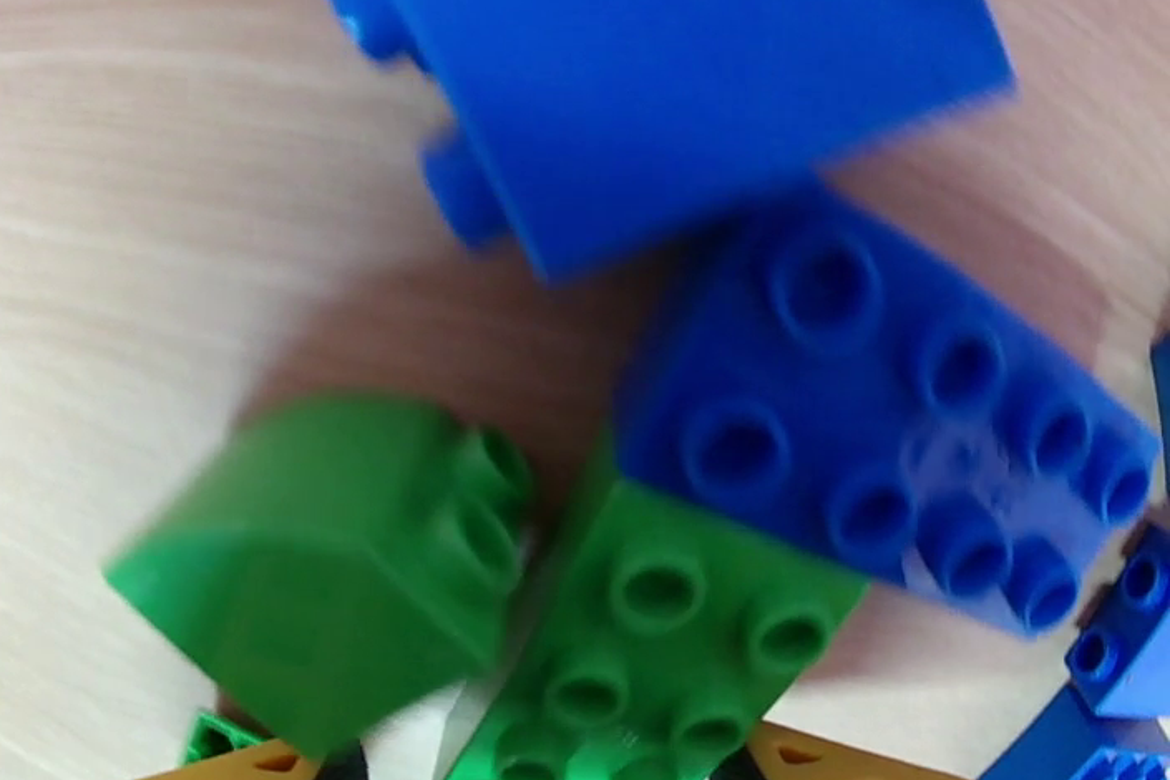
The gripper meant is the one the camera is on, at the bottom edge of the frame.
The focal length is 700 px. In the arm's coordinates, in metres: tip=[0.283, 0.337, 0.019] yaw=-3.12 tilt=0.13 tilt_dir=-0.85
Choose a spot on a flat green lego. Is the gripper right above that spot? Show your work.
Flat green lego: at (621, 671)
Spot straight below the gripper: (543, 762)
Gap right in the image ≈ 0.009 m
Gap up in the image ≈ 0.028 m
Image right, in the arm's axes = (cos(yaw), sin(yaw)) = (cos(-3.12), sin(-3.12)) = (-1.000, -0.022)
Image up, in the arm's axes = (-sin(yaw), cos(yaw)) = (0.022, -1.000)
Move = gap right · image right + gap up · image up = 0.009 · (-1.000, -0.022) + 0.028 · (0.022, -1.000) = (-0.008, -0.028) m
New position = tip + move = (0.283, 0.337) + (-0.008, -0.028) = (0.275, 0.309) m
Distance to move = √((-0.008)² + (-0.028)²) = 0.029 m
Lined up (within 0.02 m)? 0.029 ≥ 0.02, so no
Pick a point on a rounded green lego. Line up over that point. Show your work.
Rounded green lego: at (322, 575)
Spot straight below the gripper: (543, 762)
Gap right in the image ≈ -0.018 m
Gap up in the image ≈ 0.046 m
Image right, in the arm's axes = (cos(yaw), sin(yaw)) = (cos(-3.12), sin(-3.12)) = (-1.000, -0.022)
Image up, in the arm's axes = (-sin(yaw), cos(yaw)) = (0.022, -1.000)
Move = gap right · image right + gap up · image up = -0.018 · (-1.000, -0.022) + 0.046 · (0.022, -1.000) = (0.019, -0.046) m
New position = tip + move = (0.283, 0.337) + (0.019, -0.046) = (0.302, 0.291) m
Distance to move = √(0.019² + (-0.046)²) = 0.050 m
Already lined up (within 0.02 m)? 0.050 ≥ 0.02, so no
